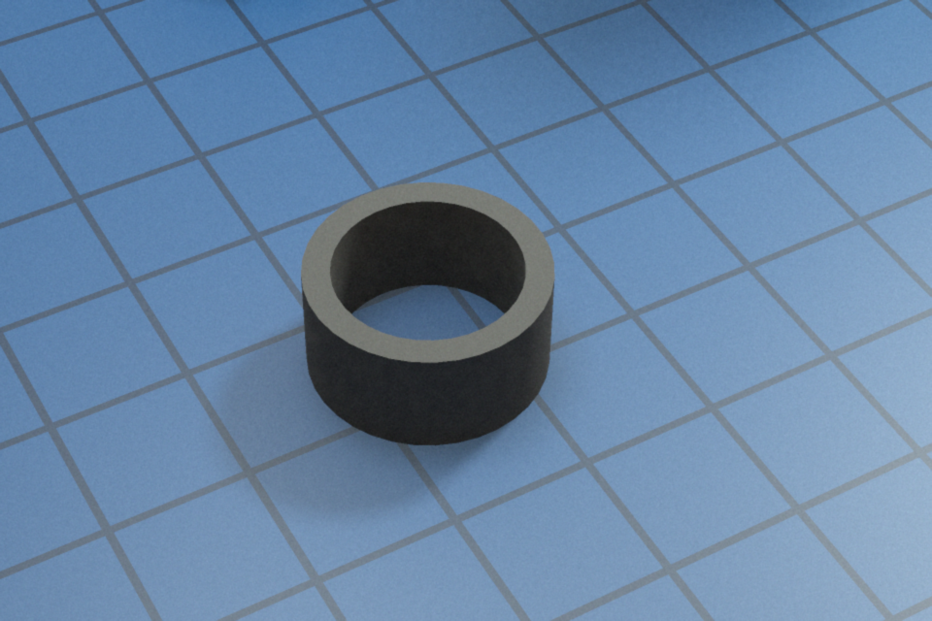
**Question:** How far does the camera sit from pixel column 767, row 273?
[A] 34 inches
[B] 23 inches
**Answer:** A

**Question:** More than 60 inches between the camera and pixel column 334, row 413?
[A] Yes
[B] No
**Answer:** B

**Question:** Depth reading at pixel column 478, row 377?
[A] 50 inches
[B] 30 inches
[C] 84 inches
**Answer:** B

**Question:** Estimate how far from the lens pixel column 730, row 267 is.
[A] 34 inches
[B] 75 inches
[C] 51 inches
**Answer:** A

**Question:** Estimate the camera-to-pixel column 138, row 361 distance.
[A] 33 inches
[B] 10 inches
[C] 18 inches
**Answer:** A

